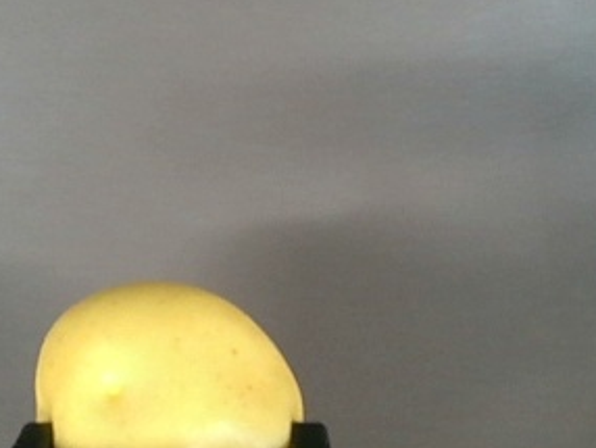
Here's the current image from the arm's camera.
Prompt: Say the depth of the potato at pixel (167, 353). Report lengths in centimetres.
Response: 15.7 cm.

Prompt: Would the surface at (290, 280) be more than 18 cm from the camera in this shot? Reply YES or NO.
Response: YES.

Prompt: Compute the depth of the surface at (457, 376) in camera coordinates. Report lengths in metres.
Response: 0.289 m.

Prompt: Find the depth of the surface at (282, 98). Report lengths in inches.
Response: 10.5 in.

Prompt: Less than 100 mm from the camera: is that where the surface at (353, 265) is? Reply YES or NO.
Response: NO.

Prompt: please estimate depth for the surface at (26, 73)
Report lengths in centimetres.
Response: 25.5 cm.

